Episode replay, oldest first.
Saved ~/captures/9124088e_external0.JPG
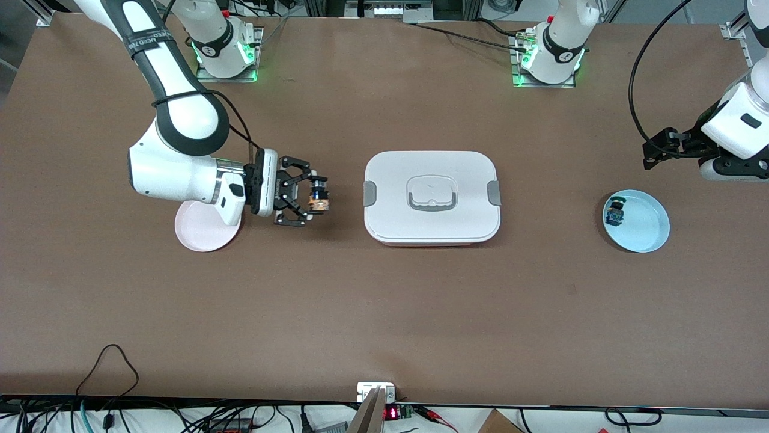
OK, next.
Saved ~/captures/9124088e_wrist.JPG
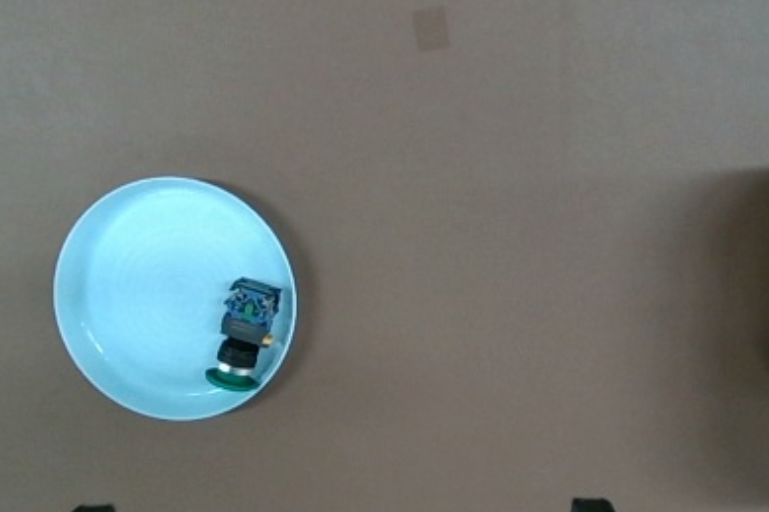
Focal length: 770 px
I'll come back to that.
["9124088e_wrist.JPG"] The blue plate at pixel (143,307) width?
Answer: around 7.3 inches
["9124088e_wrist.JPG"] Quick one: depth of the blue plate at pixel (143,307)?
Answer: around 23.2 inches
